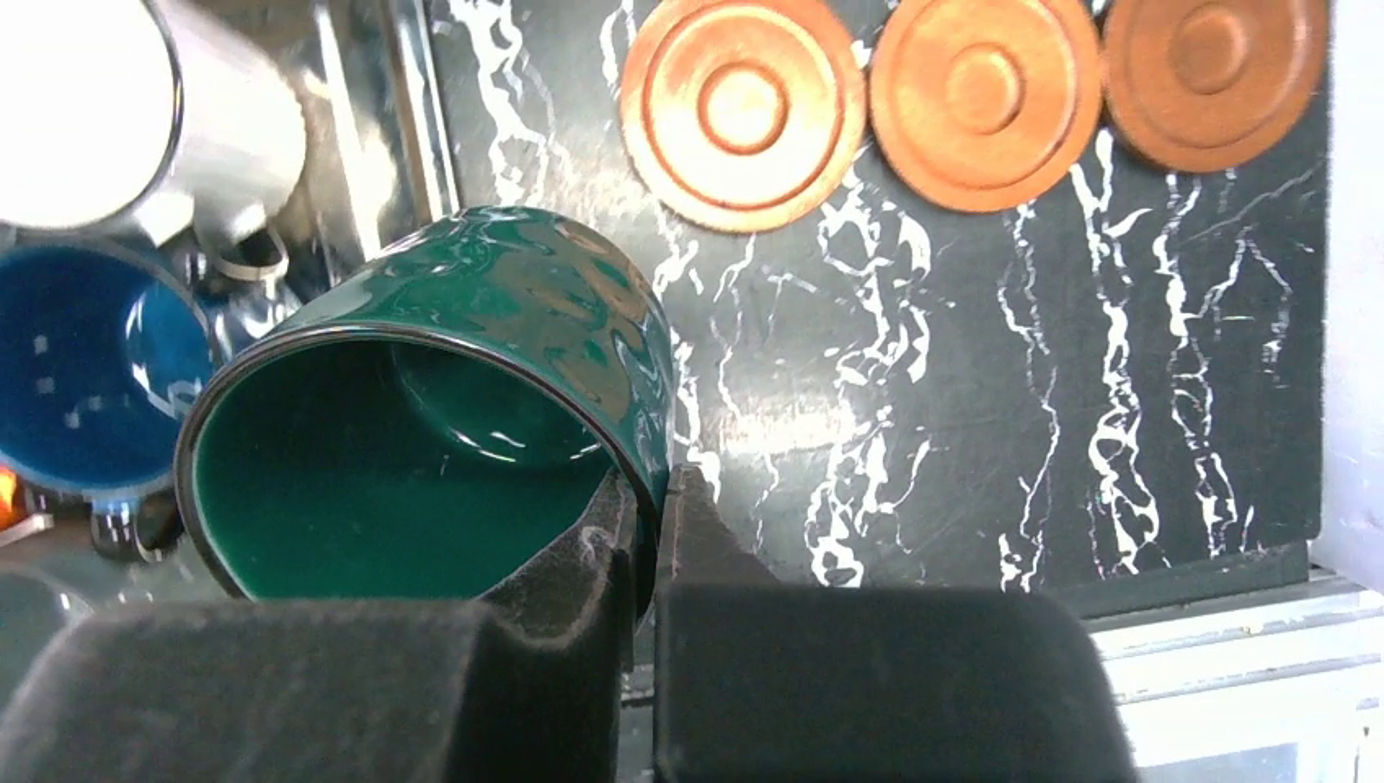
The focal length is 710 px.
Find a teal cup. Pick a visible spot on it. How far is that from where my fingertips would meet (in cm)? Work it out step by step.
Where the fingertips would meet: pixel (655, 482), depth ~ 14.9 cm
Teal cup: pixel (405, 439), depth ~ 17.5 cm
Ahead = object depth - fingertip depth = 17.5 - 14.9 = 2.6 cm
Right of the fingertips ~ -6.4 cm
Down from the fingertips ~ -0.7 cm
Distance = sqrt(ahead**2 + right**2 + down**2) = sqrt(2.6**2 + (-6.4)**2 + (-0.7)**2) = 6.9 cm
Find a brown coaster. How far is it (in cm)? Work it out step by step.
Location: (741, 88)
Edges: (621, 115), (864, 115)
Size in pixels = 864 - 621 = 243 px
True size ~ 10.9 cm
Distance from the camera = focal length * true size / size in pixels = 710 * 10.9 / 243 = 31.8 cm
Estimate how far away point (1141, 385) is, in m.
0.362
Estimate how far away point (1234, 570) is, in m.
0.400
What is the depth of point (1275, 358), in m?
0.365
